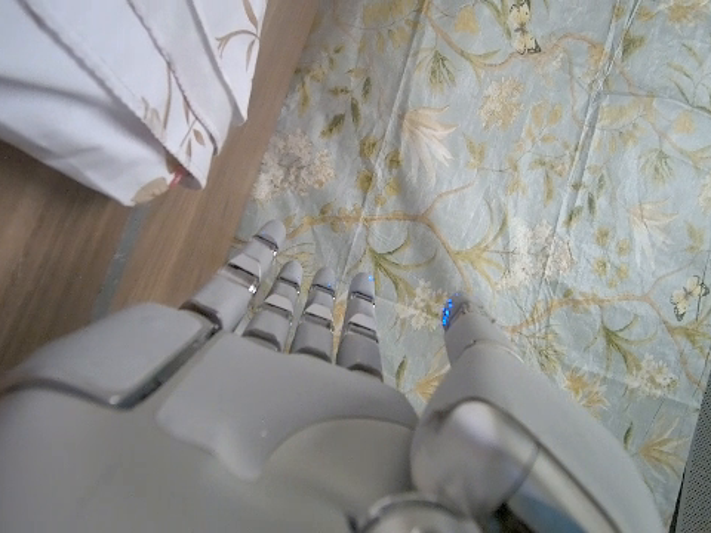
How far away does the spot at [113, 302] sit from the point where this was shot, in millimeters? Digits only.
219
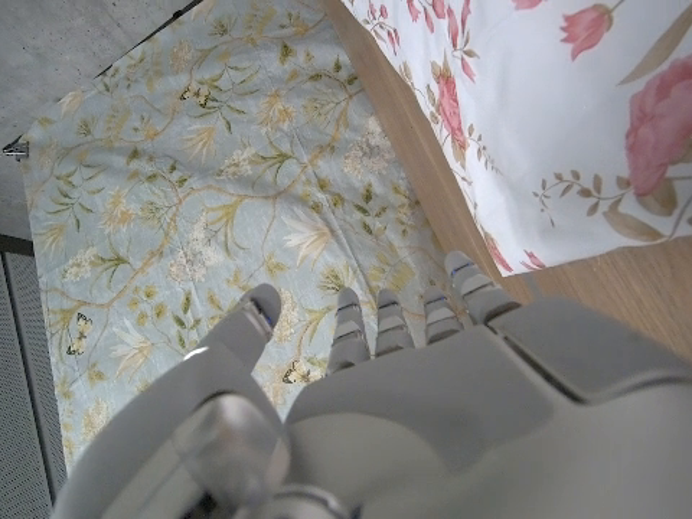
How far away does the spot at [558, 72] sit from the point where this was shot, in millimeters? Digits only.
155
